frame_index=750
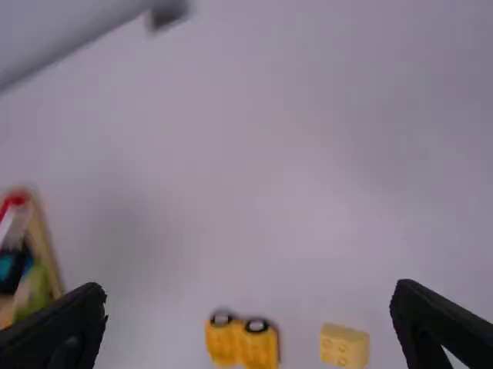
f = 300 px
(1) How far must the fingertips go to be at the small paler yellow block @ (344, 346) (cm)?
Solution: 27.0 cm
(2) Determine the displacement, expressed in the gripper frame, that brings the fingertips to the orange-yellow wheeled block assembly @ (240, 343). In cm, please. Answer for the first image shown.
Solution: left: 1.0 cm, then down: 25.3 cm, then forward: 17.3 cm
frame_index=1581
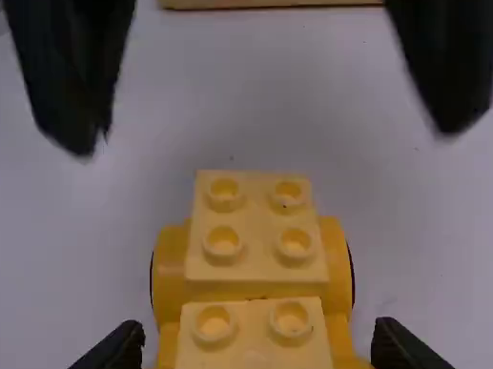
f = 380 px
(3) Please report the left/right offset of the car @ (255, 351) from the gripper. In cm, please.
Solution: left: 0.2 cm
